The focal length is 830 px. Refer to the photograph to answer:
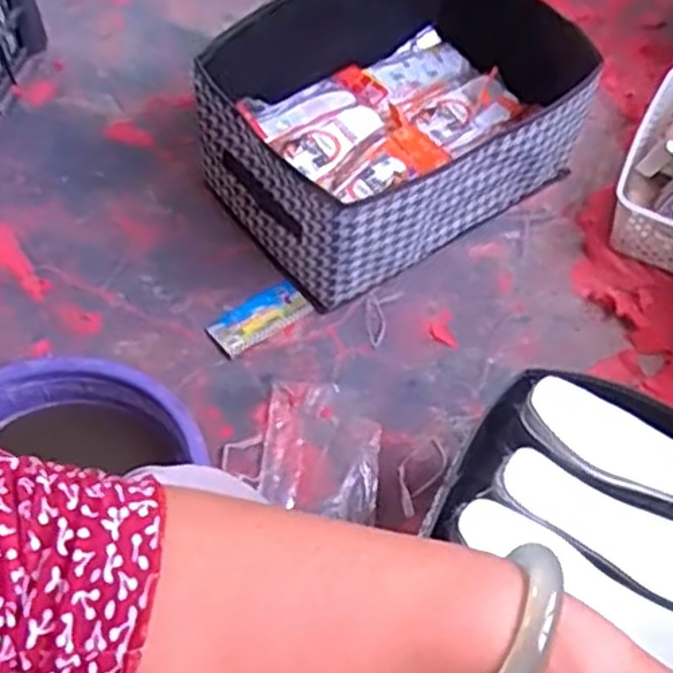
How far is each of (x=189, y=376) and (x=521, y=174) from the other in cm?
48.7

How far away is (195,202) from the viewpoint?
3.745ft

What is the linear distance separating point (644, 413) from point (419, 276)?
1.268 feet

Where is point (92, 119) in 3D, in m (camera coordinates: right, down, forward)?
(-0.348, -0.308, 1.237)

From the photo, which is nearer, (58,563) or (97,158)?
(58,563)

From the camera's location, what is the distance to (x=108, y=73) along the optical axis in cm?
126.5

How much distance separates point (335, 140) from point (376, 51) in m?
0.178

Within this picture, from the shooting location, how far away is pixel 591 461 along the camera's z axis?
0.728 meters

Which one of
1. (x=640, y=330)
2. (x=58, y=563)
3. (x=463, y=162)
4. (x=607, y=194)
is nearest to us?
(x=58, y=563)

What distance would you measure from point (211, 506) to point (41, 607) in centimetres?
7.0

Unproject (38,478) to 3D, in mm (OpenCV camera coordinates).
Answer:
(-111, 53, 310)

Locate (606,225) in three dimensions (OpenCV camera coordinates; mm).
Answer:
(370, -150, 1136)

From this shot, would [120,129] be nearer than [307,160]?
No

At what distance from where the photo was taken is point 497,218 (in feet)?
3.646

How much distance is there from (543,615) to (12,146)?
3.735ft

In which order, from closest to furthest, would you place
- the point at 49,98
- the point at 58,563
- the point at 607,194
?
1. the point at 58,563
2. the point at 607,194
3. the point at 49,98

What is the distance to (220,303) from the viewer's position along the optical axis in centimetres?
103.7

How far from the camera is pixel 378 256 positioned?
3.193ft

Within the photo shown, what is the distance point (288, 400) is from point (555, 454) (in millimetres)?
334

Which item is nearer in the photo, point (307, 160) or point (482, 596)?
point (482, 596)

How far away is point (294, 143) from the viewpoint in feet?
3.568

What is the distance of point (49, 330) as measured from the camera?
102.3 centimetres

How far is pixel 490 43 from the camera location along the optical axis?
1.183 m
